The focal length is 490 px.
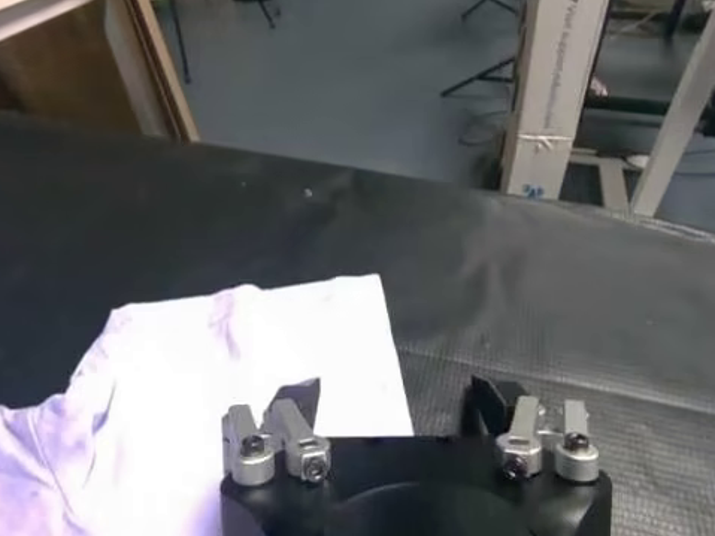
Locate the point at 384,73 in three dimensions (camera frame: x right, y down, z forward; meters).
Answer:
(0.129, -0.917, 2.331)

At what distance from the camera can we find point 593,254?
0.936 ft

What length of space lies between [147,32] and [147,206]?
755 mm

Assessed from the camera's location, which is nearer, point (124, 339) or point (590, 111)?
point (124, 339)

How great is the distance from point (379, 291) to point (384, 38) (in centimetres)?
267.3

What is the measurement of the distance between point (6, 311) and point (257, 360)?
0.15 meters

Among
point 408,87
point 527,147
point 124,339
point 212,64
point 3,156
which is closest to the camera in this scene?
point 124,339

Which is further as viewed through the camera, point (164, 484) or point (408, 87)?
point (408, 87)

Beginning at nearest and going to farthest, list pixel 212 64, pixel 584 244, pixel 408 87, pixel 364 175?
pixel 584 244 → pixel 364 175 → pixel 408 87 → pixel 212 64

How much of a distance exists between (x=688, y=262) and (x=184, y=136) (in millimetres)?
1065

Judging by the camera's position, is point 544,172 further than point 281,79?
No

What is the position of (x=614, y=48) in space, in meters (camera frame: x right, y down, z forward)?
(1.312, -1.120, 2.462)

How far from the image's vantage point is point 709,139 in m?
1.80

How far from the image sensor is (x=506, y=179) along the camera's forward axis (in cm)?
115.8

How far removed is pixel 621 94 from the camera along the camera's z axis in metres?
2.12

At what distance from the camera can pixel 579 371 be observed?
0.761 feet

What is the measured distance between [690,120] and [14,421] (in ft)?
4.21

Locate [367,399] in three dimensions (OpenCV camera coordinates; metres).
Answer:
(0.005, 0.061, 0.227)

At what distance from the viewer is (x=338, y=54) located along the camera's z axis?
252.7cm

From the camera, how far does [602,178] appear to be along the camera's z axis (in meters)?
1.62

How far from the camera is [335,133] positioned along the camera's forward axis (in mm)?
1984

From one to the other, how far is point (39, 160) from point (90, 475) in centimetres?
28.3

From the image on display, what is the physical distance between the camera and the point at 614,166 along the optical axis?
1662 mm
